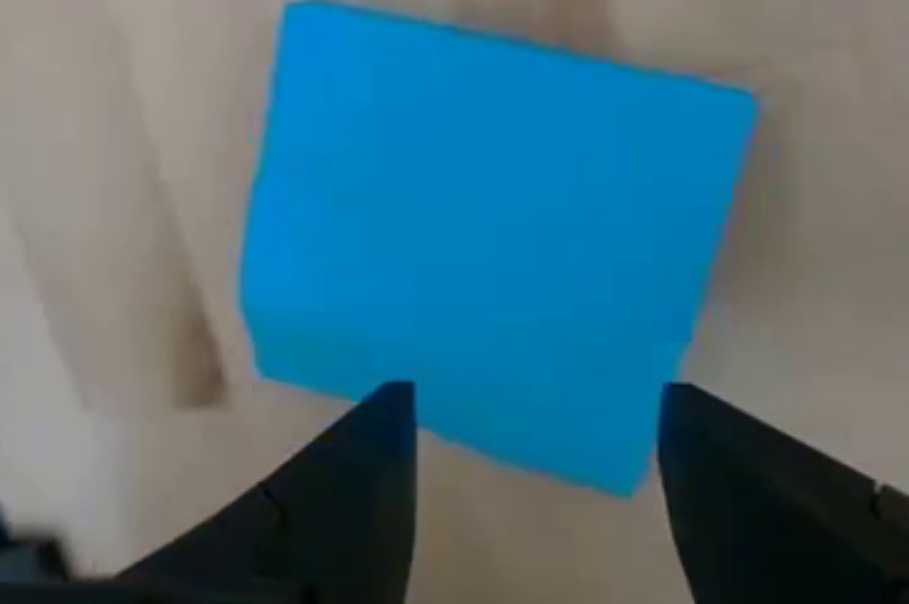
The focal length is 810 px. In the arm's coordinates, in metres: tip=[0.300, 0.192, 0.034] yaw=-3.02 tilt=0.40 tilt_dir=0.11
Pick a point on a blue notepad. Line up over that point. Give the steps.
Blue notepad: pixel (498, 173)
Spot straight below the gripper: (578, 342)
Error right in the image: about -0.014 m
Error up in the image: about 0.026 m
Image right, in the arm's axes = (cos(yaw), sin(yaw)) = (cos(-3.02), sin(-3.02)) = (-0.993, -0.121)
Image up, in the arm's axes = (-sin(yaw), cos(yaw)) = (0.121, -0.993)
Move = error right * image right + error up * image up = -0.014 * (-0.993, -0.121) + 0.026 * (0.121, -0.993) = (0.017, -0.024) m
Goal = tip + move = (0.300, 0.192) + (0.017, -0.024) = (0.317, 0.168) m
Distance to move = sqrt(0.017^2 + (-0.024)^2) = 0.029 m
Already lined up (within 0.02 m)? 0.029 >= 0.02, so no
